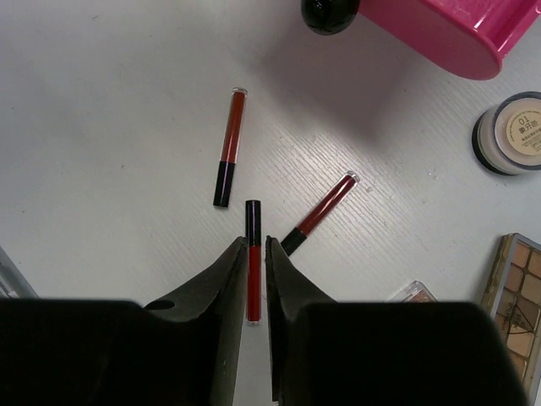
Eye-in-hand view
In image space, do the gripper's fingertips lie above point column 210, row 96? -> No.
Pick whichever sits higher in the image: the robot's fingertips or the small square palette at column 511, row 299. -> The robot's fingertips.
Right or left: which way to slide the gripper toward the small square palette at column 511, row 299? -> Right.
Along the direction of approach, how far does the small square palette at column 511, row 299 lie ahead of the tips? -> About 2.4 centimetres.
